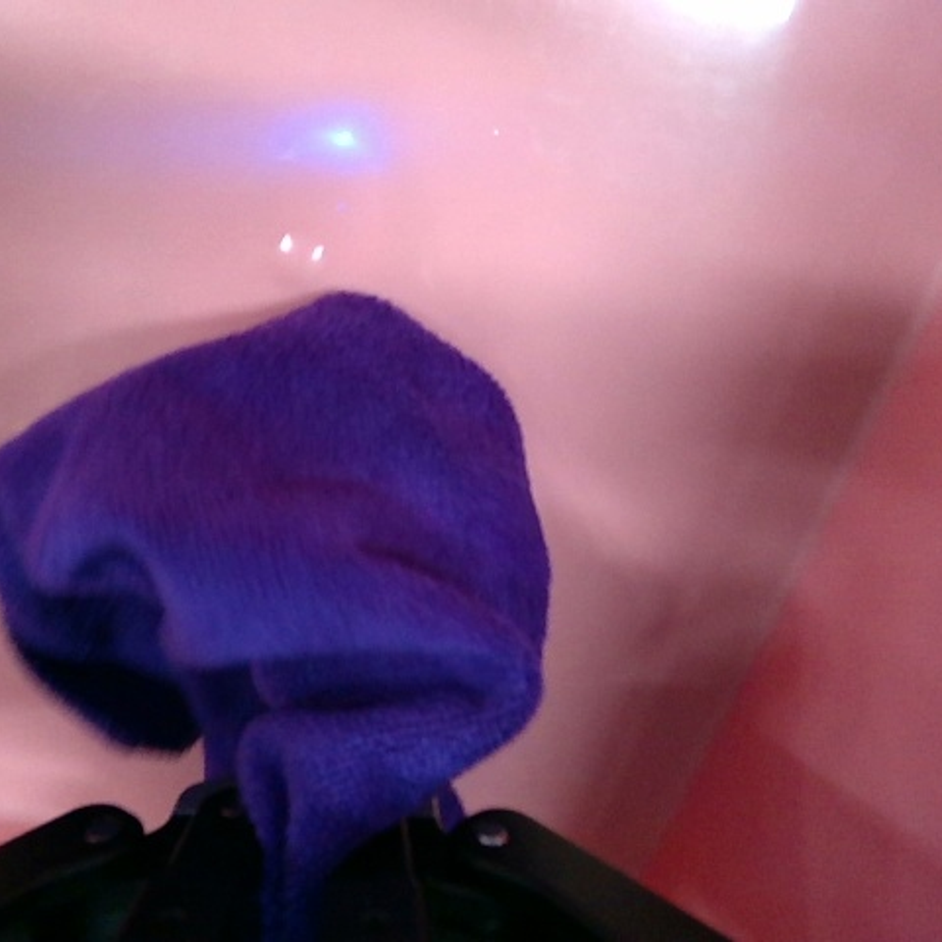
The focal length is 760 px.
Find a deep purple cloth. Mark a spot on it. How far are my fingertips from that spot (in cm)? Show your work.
Where the fingertips would meet: at (323, 750), depth ≈ 16.4 cm
Deep purple cloth: at (265, 544), depth ≈ 10.2 cm
Forward = object depth - fingertip depth = 10.2 - 16.4 = -6.2 cm
Right of the fingertips ≈ -0.4 cm
Down from the fingertips ≈ -5.0 cm
Straight-line distance = sqrt(forward^2 + right^2 + down^2) = sqrt((-6.2)^2 + (-0.4)^2 + (-5.0)^2) = 8.0 cm
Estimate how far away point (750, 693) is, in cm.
16.6
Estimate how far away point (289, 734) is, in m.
0.101
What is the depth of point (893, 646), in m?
0.130
